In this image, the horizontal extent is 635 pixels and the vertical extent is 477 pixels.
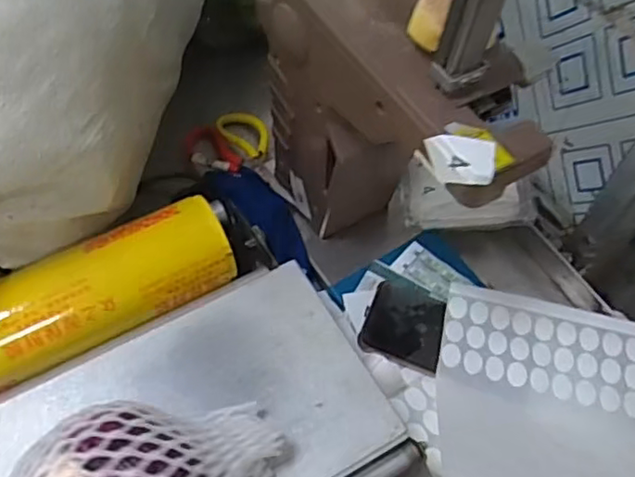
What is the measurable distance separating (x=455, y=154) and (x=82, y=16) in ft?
0.986

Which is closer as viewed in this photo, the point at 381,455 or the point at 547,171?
the point at 381,455

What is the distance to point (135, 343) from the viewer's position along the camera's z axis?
0.504 meters

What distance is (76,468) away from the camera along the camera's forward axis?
1.127ft

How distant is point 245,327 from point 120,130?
194mm

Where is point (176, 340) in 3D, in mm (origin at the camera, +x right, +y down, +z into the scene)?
(-115, 83, 507)

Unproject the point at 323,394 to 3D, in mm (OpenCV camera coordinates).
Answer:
(5, 121, 485)

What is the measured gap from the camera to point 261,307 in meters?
0.520

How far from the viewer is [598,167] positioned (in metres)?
0.631

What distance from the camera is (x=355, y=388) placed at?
19.24 inches

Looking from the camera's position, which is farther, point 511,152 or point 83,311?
point 83,311

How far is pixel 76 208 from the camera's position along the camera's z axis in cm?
51.8

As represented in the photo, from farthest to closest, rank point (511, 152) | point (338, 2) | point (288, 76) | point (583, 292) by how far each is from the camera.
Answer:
point (583, 292) → point (288, 76) → point (338, 2) → point (511, 152)

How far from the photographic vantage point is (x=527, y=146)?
1.294 ft

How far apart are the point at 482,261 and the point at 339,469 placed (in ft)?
1.183

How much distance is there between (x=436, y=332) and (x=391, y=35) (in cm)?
29.3

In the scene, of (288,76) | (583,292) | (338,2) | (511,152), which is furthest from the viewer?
(583,292)

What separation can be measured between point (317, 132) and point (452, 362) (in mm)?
248

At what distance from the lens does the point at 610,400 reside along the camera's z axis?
583 mm

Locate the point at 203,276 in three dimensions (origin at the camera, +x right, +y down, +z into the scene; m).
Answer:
(-0.104, 0.034, 0.564)

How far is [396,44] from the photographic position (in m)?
0.448

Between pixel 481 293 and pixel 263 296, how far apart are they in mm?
248

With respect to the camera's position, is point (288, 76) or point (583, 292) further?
point (583, 292)
